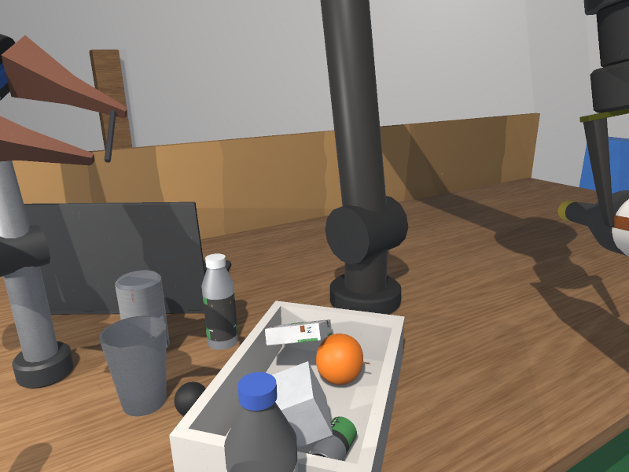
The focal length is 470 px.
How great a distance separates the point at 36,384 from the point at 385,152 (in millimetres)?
1131

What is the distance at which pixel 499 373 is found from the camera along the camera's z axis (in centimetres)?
67.7

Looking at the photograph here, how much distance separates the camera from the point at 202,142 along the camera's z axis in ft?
3.851

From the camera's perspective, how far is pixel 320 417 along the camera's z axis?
0.499 meters

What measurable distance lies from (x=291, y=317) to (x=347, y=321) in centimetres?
8.9

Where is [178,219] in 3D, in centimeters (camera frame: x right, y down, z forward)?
(-22.4, -2.6, 77.2)

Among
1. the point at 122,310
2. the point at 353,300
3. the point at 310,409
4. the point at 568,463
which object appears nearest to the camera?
the point at 310,409

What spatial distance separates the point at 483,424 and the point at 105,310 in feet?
2.153

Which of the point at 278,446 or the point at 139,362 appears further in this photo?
the point at 139,362

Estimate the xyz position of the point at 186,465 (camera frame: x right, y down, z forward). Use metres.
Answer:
(-0.128, 0.230, 0.473)

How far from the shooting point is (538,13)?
7.923ft

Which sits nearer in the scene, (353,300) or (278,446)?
(278,446)

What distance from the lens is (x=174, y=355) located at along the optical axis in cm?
73.0

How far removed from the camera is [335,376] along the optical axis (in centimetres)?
62.1

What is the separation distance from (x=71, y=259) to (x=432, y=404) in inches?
24.79

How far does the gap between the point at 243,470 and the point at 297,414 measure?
0.140 meters

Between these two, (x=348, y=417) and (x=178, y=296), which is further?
(x=178, y=296)

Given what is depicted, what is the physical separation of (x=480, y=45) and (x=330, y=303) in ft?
7.146

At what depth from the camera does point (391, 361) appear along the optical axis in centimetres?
57.9

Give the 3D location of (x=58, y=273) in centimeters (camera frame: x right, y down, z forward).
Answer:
(-44.6, 6.5, 82.0)

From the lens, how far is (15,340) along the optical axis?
78.0 cm

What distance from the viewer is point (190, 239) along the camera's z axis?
0.788 metres

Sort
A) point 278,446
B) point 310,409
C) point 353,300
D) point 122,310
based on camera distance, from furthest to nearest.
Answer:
point 353,300 > point 122,310 > point 310,409 > point 278,446
